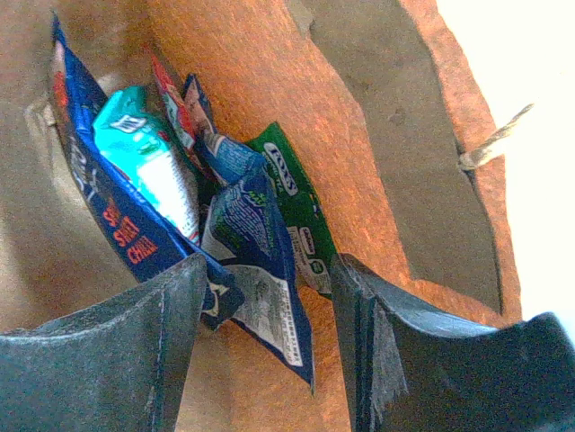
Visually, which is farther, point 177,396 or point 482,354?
point 177,396

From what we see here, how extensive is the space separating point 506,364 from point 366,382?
64 mm

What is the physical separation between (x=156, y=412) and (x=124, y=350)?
31 mm

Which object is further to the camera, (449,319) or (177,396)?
(177,396)

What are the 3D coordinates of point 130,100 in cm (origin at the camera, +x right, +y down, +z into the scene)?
(-11.1, -8.3, 24.6)

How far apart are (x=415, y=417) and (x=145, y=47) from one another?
32.7 centimetres

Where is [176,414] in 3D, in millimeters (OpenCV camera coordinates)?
(-36, 63, 113)

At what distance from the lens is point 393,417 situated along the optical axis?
0.08m

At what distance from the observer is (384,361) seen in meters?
0.09

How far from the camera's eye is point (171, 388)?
106mm

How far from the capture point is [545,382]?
0.129ft

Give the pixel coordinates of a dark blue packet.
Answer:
[261,261]

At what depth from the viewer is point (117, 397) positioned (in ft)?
0.23

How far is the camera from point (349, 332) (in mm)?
127

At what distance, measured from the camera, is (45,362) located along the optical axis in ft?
0.16

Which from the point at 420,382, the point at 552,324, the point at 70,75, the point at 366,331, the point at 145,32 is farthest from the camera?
the point at 145,32

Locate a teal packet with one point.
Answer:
(148,157)

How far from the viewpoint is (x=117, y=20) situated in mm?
257
